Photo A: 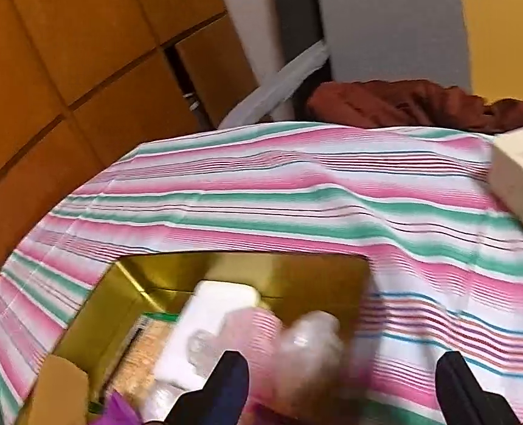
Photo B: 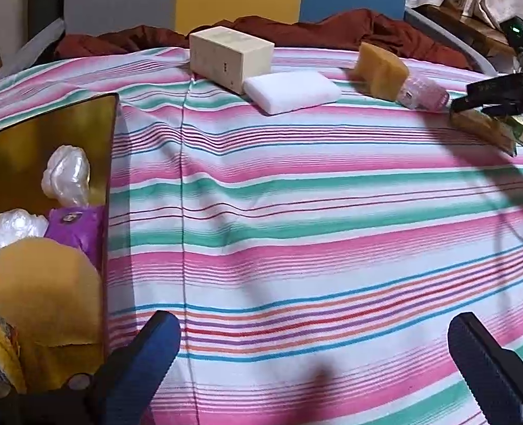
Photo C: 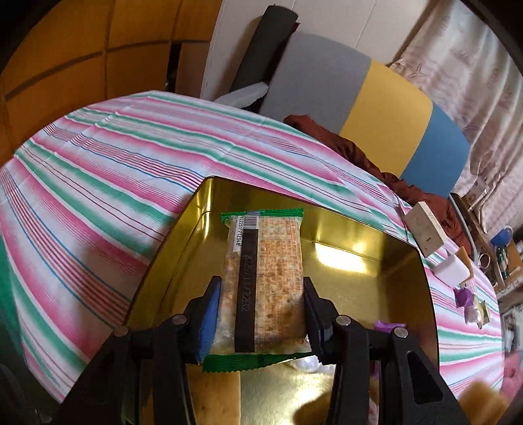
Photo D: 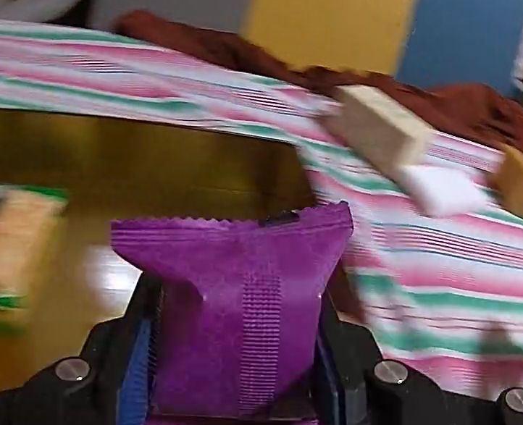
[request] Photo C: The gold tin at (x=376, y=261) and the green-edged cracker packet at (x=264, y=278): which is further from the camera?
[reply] The gold tin.
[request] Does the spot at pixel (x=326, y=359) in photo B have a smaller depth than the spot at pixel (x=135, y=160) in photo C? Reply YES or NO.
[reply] YES.
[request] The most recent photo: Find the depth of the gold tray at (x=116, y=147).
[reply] Approximately 12in.
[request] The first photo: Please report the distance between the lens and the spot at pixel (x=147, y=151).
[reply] Approximately 30in.
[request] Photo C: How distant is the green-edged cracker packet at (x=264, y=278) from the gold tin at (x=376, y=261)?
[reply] Approximately 8in.
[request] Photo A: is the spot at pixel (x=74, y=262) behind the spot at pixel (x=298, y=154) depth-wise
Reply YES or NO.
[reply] YES.
